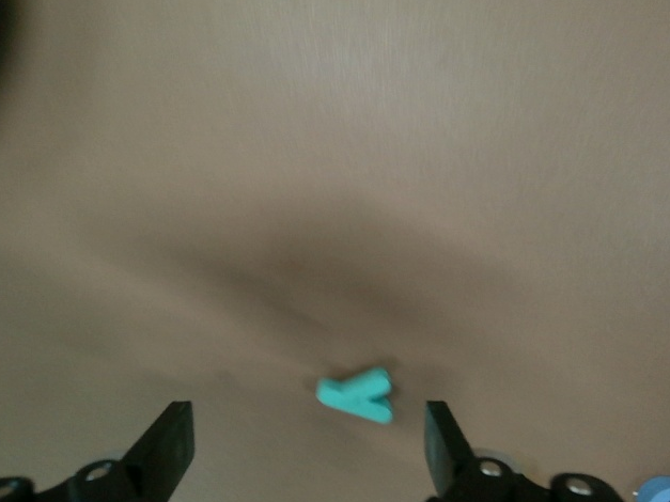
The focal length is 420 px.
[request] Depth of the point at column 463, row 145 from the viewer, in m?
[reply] around 0.165 m
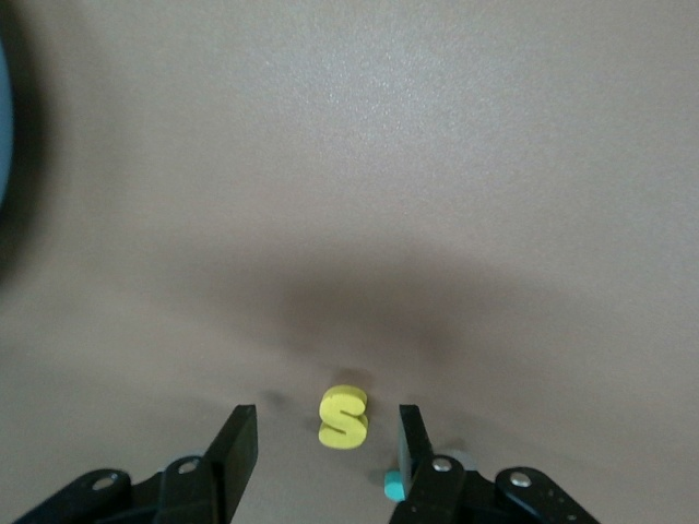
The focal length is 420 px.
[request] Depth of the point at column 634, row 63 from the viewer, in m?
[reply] around 0.146 m
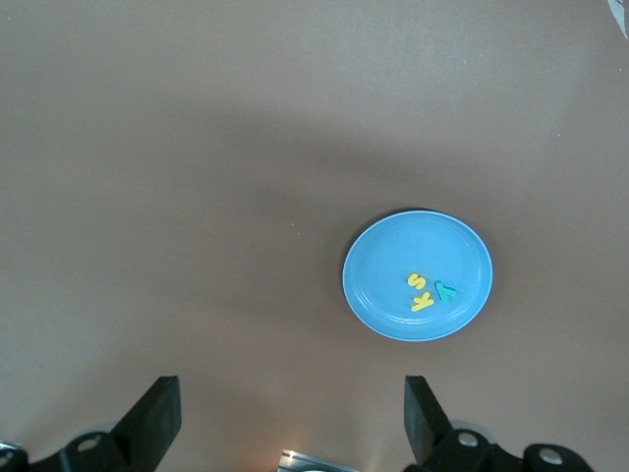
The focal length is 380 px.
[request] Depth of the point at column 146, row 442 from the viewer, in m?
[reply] around 0.121 m
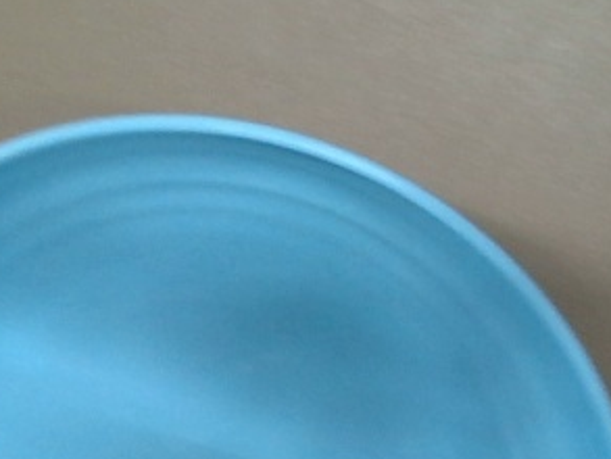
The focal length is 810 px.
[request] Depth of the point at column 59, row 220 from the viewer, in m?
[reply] around 0.179 m
